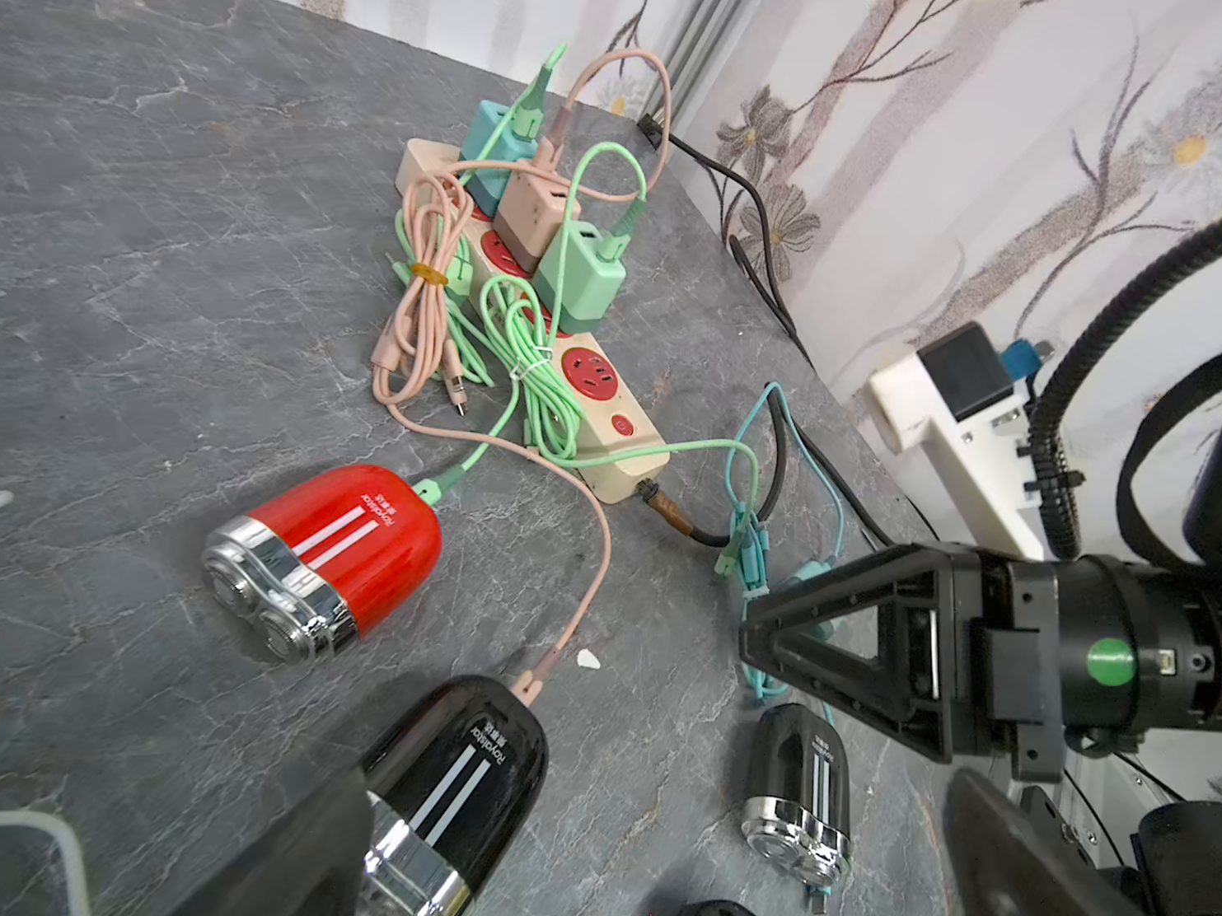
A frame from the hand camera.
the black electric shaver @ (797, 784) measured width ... 51 millimetres
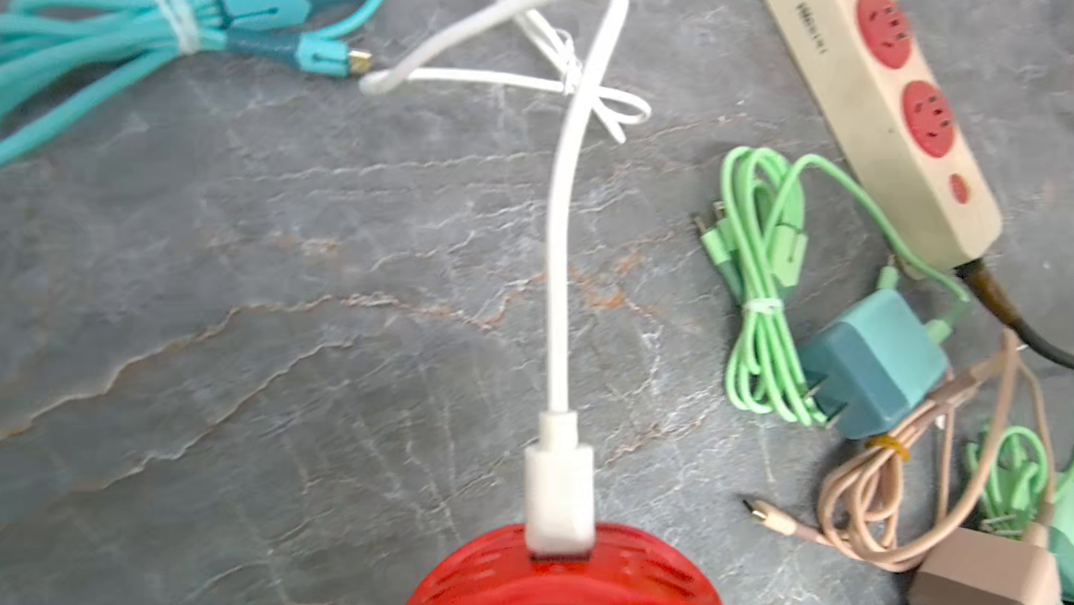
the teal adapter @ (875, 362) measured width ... 49 millimetres
